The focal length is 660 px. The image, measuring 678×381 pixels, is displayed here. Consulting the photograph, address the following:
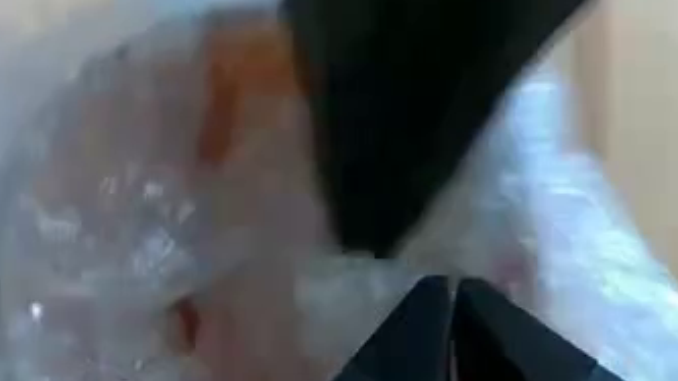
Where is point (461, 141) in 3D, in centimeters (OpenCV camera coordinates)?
(2.2, -0.9, 11.5)

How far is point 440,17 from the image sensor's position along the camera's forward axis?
97mm

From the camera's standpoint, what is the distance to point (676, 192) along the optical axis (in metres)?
0.207

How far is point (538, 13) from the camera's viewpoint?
3.85 inches

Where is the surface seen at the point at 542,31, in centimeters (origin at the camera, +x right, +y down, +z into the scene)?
(3.2, -2.5, 10.0)

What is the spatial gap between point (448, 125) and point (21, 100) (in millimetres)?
143

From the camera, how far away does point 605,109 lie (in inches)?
8.32

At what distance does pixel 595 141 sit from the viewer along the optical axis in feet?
0.685

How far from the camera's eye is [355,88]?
0.105m

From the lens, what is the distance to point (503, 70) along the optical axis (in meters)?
0.105

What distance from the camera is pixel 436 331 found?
0.082 m

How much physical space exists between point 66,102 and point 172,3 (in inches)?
1.71

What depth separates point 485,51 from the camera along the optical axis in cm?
10.2

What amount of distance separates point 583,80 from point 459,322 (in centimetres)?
14.8

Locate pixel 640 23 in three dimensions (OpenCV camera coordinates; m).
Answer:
(0.104, -0.058, 0.218)
